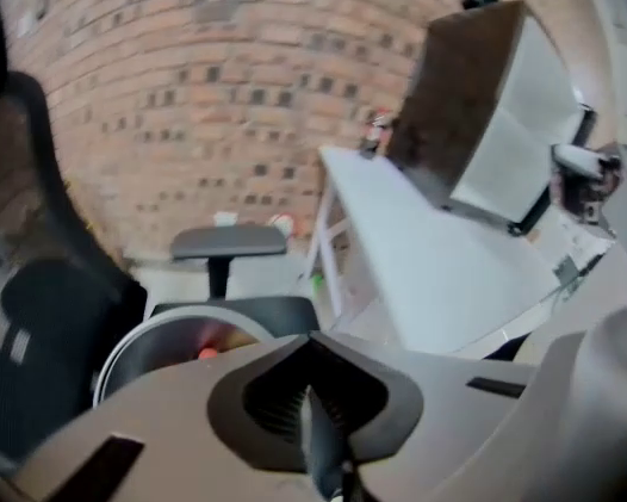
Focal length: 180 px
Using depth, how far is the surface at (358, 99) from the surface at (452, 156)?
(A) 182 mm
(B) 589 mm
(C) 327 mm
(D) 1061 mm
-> (C) 327 mm
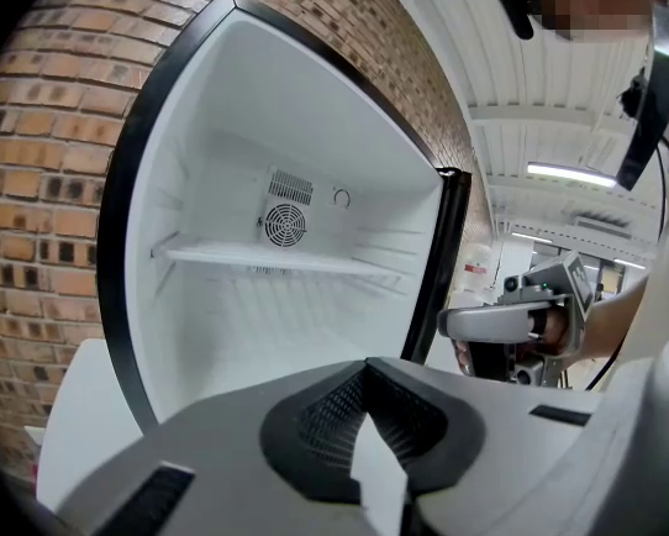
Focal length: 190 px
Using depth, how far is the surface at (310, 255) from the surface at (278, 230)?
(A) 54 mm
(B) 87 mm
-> (B) 87 mm
